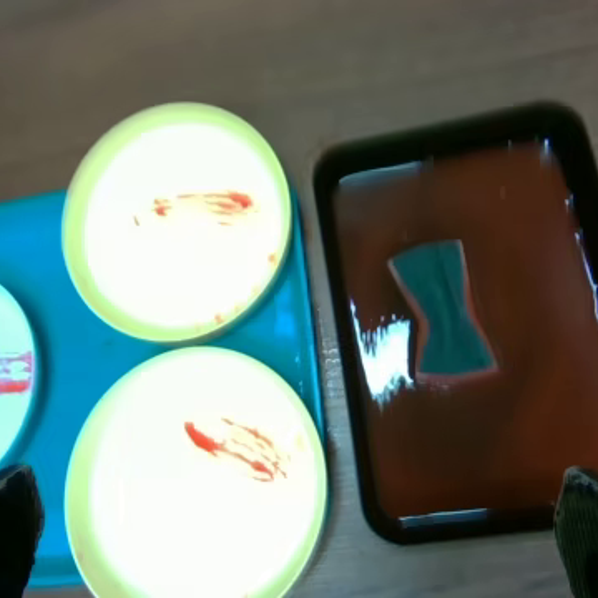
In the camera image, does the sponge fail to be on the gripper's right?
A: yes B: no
B
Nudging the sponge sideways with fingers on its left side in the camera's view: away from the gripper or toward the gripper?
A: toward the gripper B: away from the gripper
B
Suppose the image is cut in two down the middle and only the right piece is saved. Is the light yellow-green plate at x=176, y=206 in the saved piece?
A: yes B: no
B
